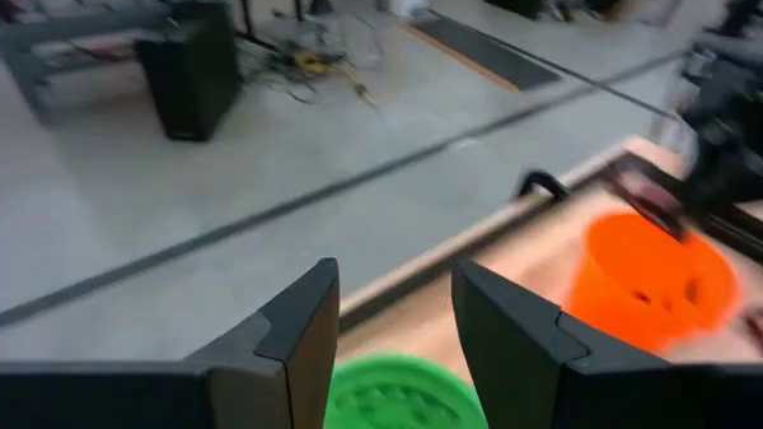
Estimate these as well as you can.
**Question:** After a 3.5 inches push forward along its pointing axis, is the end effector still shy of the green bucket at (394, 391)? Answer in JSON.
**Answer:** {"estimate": true}

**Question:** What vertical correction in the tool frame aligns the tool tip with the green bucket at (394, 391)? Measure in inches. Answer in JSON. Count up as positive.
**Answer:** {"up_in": -8.2}

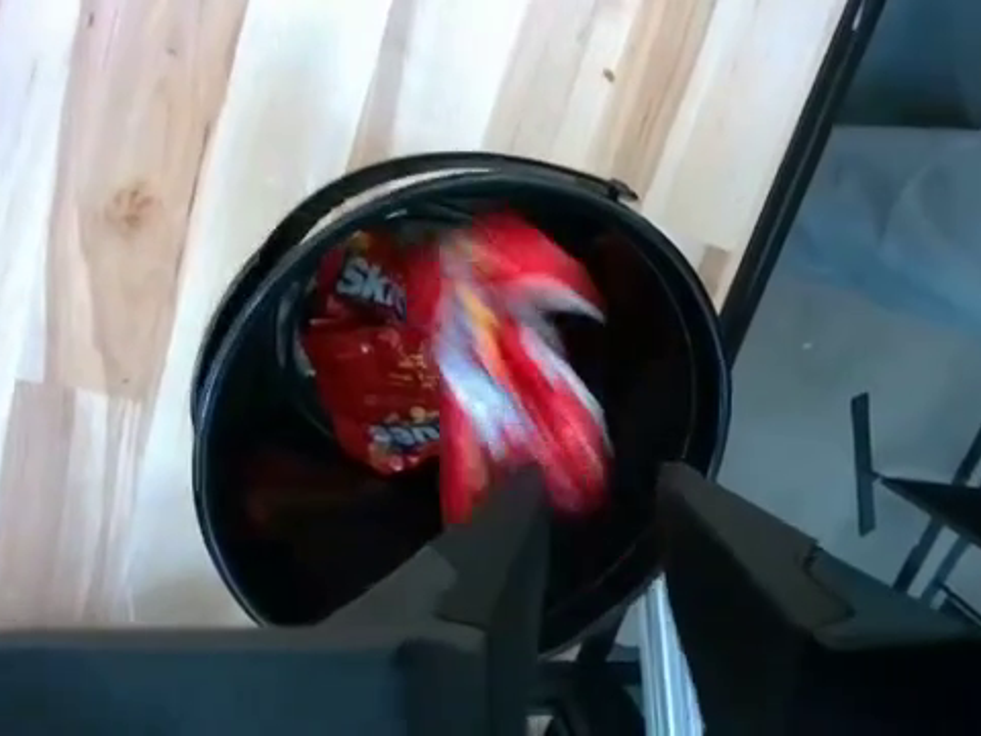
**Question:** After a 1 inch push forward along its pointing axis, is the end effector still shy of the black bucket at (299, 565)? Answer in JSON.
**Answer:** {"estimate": true}

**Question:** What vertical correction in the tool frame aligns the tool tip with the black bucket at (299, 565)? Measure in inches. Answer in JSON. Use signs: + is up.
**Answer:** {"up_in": -2.3}

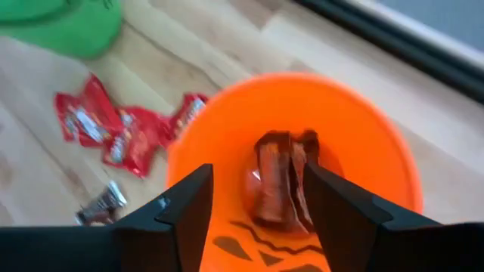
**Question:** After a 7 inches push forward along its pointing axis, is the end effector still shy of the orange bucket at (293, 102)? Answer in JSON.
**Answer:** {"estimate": false}

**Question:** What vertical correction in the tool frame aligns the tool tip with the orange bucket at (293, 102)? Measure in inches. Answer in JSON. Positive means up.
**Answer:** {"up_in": 0.6}

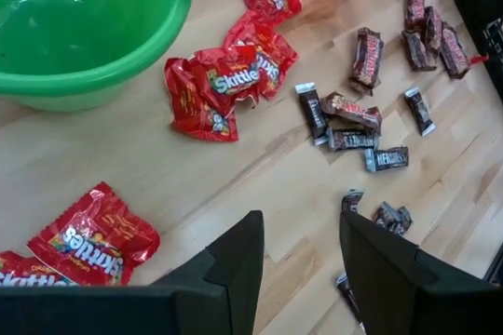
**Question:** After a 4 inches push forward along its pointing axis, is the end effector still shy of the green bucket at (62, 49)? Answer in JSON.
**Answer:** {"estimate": true}

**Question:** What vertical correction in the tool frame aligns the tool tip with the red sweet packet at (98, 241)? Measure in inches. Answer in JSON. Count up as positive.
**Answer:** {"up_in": -3.2}

